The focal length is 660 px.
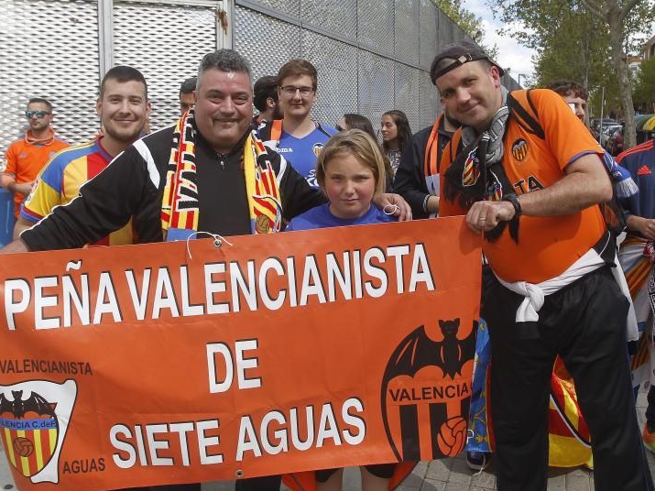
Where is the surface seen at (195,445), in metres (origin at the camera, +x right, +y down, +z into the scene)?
(-0.49, 0.74, 2.46)

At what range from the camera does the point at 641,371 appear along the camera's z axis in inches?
149

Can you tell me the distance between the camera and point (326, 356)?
8.22 feet

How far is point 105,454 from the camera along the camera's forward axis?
246cm

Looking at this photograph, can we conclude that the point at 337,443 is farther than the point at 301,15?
No

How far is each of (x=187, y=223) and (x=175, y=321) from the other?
0.37m

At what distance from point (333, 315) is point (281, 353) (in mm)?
241

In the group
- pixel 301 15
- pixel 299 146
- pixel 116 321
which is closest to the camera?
pixel 116 321

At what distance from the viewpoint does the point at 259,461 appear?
2505mm

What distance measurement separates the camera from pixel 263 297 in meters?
2.47

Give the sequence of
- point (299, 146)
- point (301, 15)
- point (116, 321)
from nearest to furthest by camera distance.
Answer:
point (116, 321) → point (299, 146) → point (301, 15)

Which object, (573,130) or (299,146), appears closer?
(573,130)

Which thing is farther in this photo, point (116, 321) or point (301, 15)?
point (301, 15)

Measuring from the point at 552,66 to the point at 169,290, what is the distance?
184 ft

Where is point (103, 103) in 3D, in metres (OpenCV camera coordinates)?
(-1.00, -0.63, 2.97)

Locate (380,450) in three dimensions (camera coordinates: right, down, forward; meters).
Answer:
(0.21, 0.79, 2.56)

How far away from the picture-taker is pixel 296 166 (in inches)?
176

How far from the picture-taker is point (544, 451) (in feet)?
9.36

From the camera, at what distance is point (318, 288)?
2500 millimetres

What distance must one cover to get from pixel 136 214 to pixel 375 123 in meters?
9.60

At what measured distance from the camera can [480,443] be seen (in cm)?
365

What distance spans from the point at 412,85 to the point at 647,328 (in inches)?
444

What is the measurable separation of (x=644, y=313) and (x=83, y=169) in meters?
3.03
